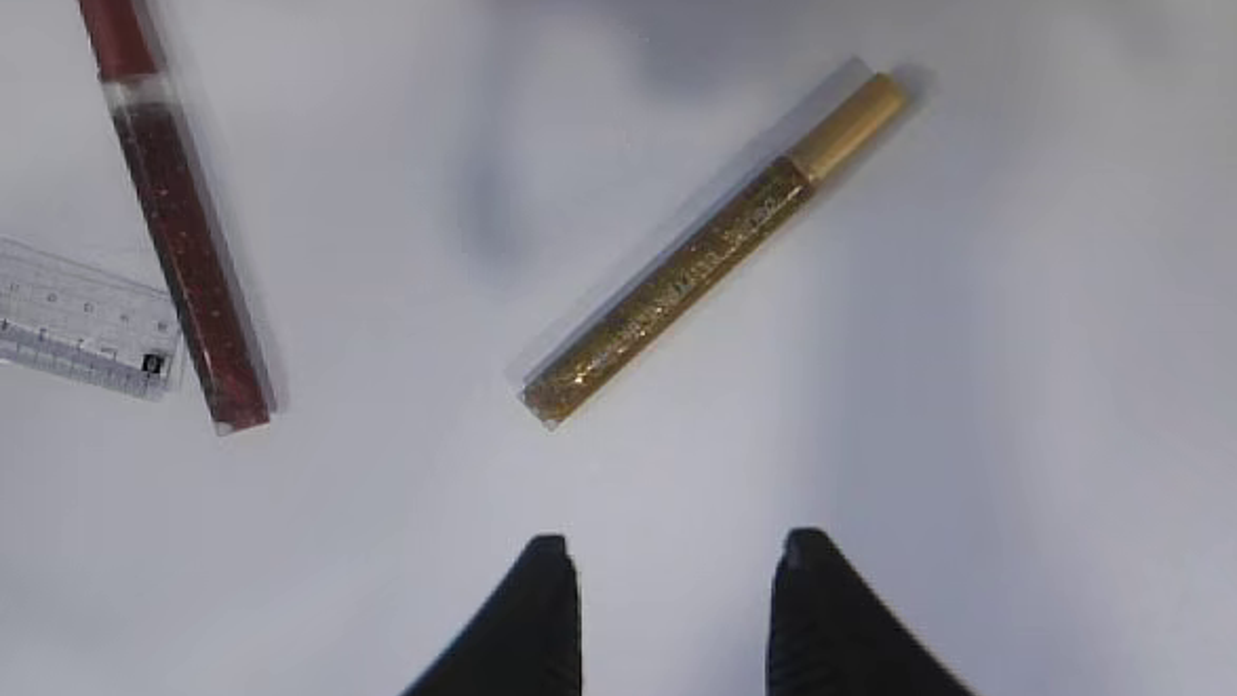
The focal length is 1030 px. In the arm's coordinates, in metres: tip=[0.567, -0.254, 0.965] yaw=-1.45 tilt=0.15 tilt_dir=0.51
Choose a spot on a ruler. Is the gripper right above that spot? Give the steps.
Ruler: at (81, 323)
Where the gripper would land: (693, 271)
Gap right in the picture ≈ -0.173 m
Gap up in the picture ≈ -0.017 m
Picture right, in the arm's axes = (cos(yaw), sin(yaw)) = (cos(-1.45), sin(-1.45)) = (0.121, -0.993)
Picture up, in the arm's axes = (-sin(yaw), cos(yaw)) = (0.993, 0.121)
Move = gap right * picture right + gap up * picture up = -0.173 * (0.121, -0.993) + (-0.017) * (0.993, 0.121) = (-0.038, 0.170) m
Target = tip + move = (0.567, -0.254) + (-0.038, 0.170) = (0.529, -0.084) m
Distance to move = sqrt((-0.038)^2 + 0.170^2) = 0.174 m
Lined up (within 0.02 m)? 0.174 >= 0.02, so no
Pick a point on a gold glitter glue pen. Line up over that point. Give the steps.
Gold glitter glue pen: at (784, 186)
Where the gripper would land: (693, 271)
Gap right in the picture ≈ 0.024 m
Gap up in the picture ≈ 0.022 m
Picture right, in the arm's axes = (cos(yaw), sin(yaw)) = (cos(-1.45), sin(-1.45)) = (0.121, -0.993)
Picture up, in the arm's axes = (-sin(yaw), cos(yaw)) = (0.993, 0.121)
Move = gap right * picture right + gap up * picture up = 0.024 * (0.121, -0.993) + 0.022 * (0.993, 0.121) = (0.025, -0.021) m
Target = tip + move = (0.567, -0.254) + (0.025, -0.021) = (0.592, -0.275) m
Distance to move = sqrt(0.025^2 + (-0.021)^2) = 0.033 m
Lined up before the move (within 0.02 m)? 0.033 >= 0.02, so no
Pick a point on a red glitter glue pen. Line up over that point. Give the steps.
Red glitter glue pen: at (142, 102)
Where the gripper would land: (693, 271)
Gap right in the picture ≈ -0.147 m
Gap up in the picture ≈ 0.043 m
Picture right, in the arm's axes = (cos(yaw), sin(yaw)) = (cos(-1.45), sin(-1.45)) = (0.121, -0.993)
Picture up, in the arm's axes = (-sin(yaw), cos(yaw)) = (0.993, 0.121)
Move = gap right * picture right + gap up * picture up = -0.147 * (0.121, -0.993) + 0.043 * (0.993, 0.121) = (0.025, 0.151) m
Target = tip + move = (0.567, -0.254) + (0.025, 0.151) = (0.592, -0.103) m
Distance to move = sqrt(0.025^2 + 0.151^2) = 0.153 m
Lined up before the move (within 0.02 m)? 0.153 >= 0.02, so no
